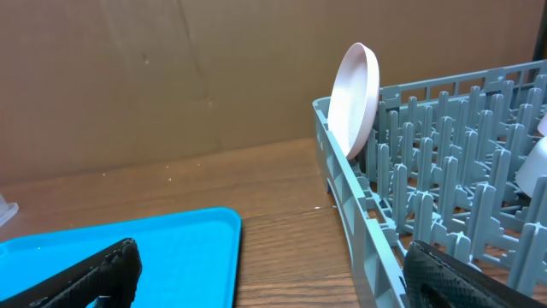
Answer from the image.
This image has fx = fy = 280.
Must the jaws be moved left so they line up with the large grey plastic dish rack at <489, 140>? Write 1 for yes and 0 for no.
0
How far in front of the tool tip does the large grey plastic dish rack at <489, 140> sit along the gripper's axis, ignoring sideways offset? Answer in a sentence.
In the gripper's forward direction, the gap from the tips to the large grey plastic dish rack at <489, 140> measures 306 mm.
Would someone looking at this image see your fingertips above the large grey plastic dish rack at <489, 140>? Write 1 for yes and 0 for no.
0.
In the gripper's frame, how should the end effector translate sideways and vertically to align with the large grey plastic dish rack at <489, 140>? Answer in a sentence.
The gripper should go 319 mm to the right and 80 mm down.
